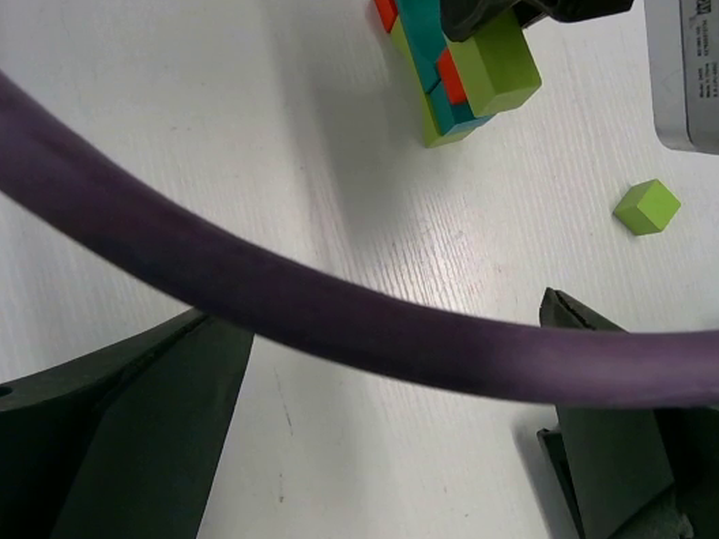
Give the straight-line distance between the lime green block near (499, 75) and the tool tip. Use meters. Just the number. 0.126
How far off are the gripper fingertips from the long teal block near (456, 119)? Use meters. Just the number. 0.157
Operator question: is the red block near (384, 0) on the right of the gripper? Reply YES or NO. NO
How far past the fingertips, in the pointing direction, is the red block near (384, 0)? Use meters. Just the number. 0.220
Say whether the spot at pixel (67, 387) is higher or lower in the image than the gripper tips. lower
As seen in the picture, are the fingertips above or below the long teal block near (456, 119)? below
